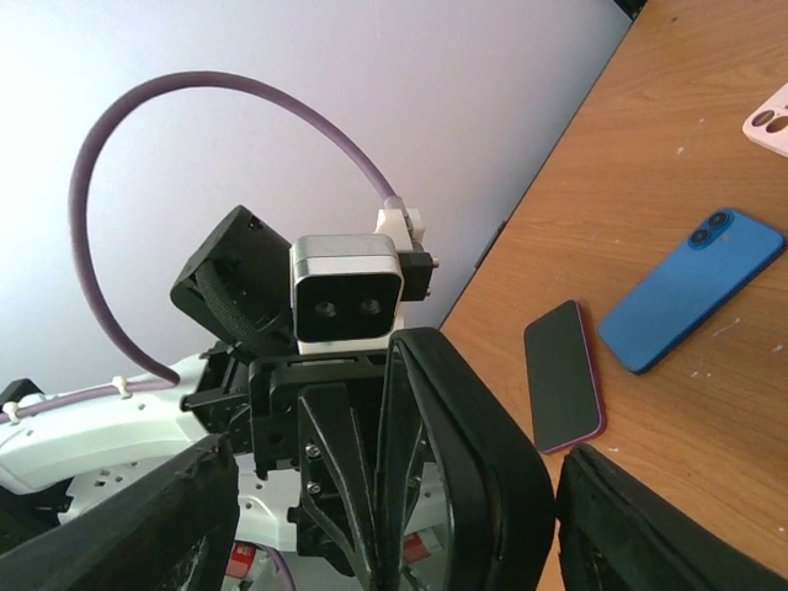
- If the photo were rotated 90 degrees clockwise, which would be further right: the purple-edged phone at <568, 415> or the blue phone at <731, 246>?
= the blue phone
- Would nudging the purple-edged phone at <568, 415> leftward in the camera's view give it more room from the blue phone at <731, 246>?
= yes
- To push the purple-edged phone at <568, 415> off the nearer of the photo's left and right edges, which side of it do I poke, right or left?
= left
